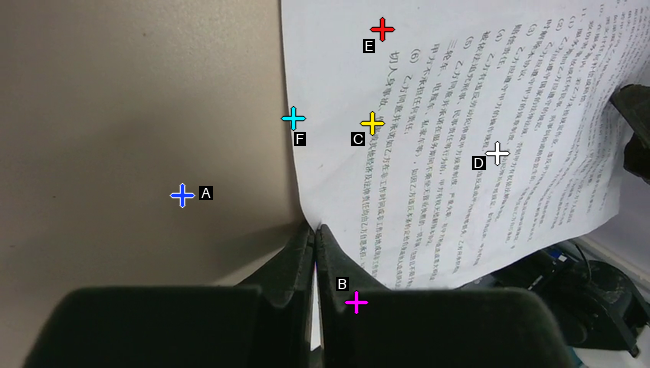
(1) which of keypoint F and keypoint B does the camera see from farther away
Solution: keypoint F
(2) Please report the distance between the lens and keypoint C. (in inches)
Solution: 4.9
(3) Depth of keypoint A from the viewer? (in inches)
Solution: 3.8
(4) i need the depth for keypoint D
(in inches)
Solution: 7.0
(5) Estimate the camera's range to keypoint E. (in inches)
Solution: 4.0
